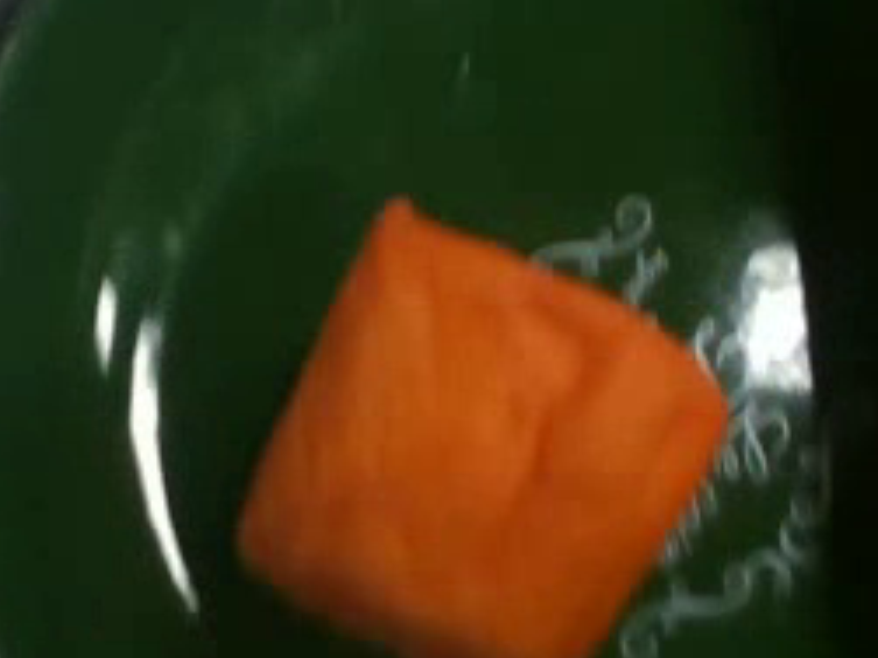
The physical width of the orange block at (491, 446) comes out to 2 inches.
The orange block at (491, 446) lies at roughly 10 inches from the camera.
